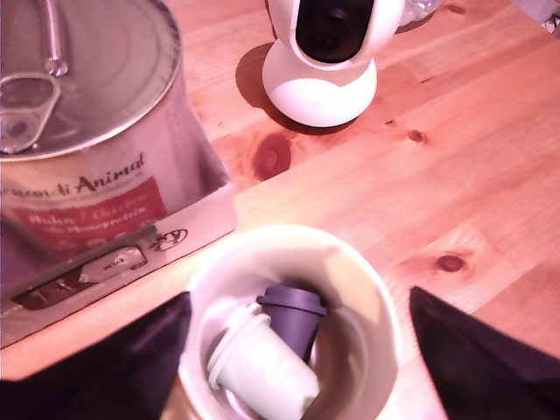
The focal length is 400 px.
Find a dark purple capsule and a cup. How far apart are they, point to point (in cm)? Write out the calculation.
Dark purple capsule: pixel (294, 316), depth ≈ 17.7 cm
Cup: pixel (289, 234), depth ≈ 16.9 cm
Offset across the image ≈ 3.7 cm
Depth offset = 17.7 - 16.9 = 0.8 cm
Straight-line distance = sqrt(offset across the image^2 + depth offset^2) = sqrt(3.7^2 + 0.8^2) = 3.8 cm
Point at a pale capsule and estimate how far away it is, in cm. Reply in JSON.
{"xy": [263, 372], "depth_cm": 15.2}
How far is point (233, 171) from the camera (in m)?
0.263
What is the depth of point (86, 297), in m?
0.204
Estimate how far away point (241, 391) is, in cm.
15.4
